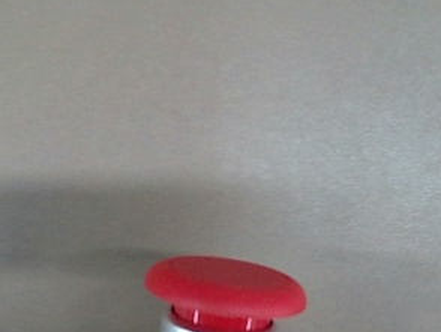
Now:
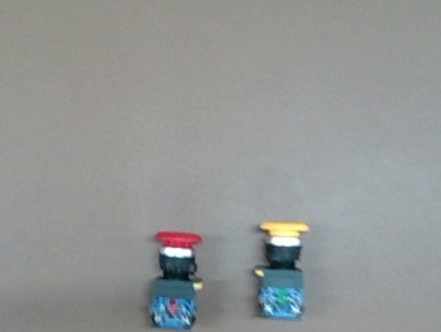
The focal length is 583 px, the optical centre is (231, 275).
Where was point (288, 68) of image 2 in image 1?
out of view
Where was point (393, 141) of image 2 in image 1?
out of view
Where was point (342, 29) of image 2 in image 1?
out of view
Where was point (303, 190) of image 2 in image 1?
out of view
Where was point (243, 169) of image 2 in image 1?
out of view
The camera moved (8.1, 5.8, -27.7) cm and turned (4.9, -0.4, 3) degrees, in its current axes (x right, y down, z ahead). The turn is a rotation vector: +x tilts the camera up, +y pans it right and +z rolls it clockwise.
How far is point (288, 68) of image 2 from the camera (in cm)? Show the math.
In image 1: out of view, so can't triangulate
Depth ≈ 47.3 cm
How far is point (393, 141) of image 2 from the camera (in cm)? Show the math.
In image 1: out of view, so can't triangulate
Depth ≈ 47.4 cm
